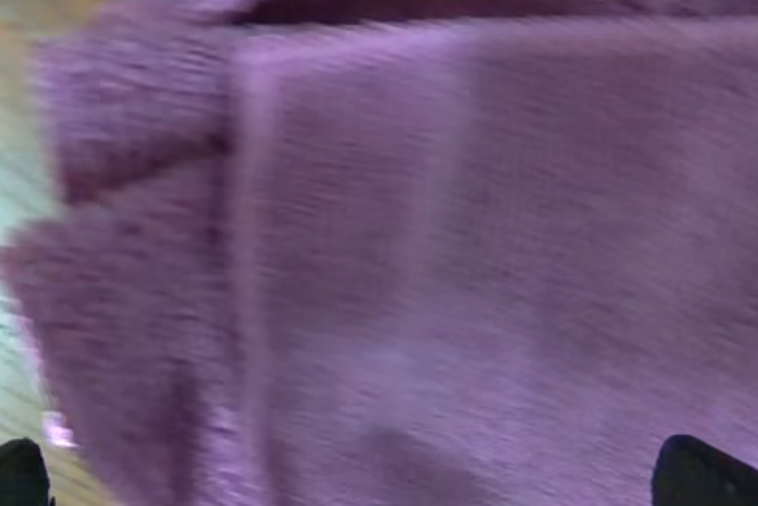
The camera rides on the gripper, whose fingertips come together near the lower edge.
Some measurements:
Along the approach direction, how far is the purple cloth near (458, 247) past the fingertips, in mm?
51 millimetres in the pointing direction.

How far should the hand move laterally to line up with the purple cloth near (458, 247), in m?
Approximately 0.025 metres right.

